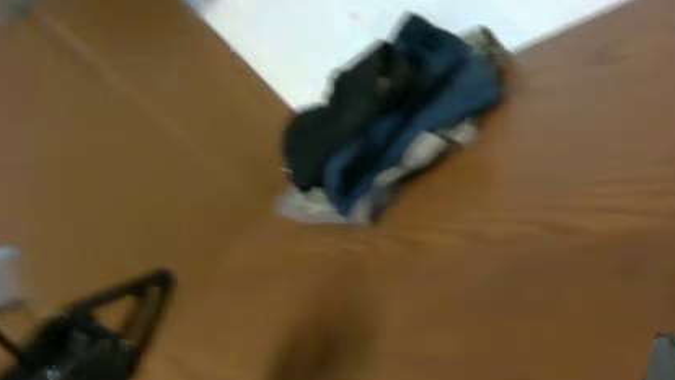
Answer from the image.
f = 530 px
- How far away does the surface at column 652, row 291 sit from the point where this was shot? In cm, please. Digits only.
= 28.2
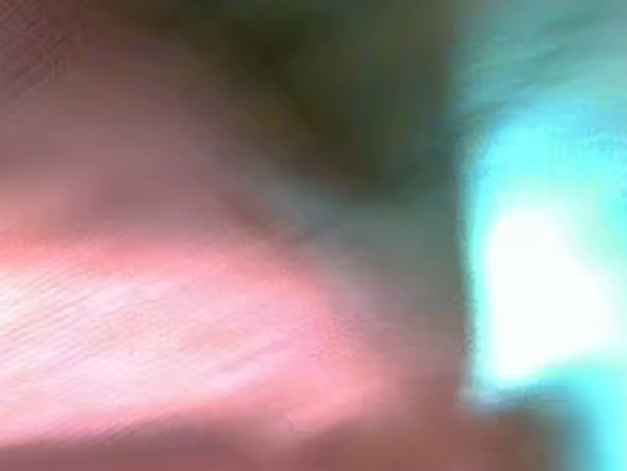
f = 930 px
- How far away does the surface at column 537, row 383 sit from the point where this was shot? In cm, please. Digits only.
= 10.7
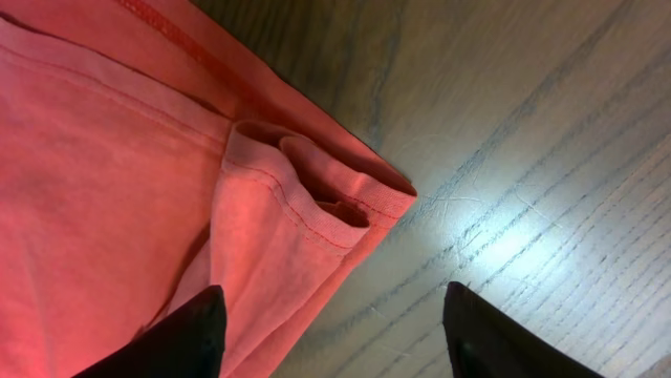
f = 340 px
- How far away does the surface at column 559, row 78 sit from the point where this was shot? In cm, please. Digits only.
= 13.7
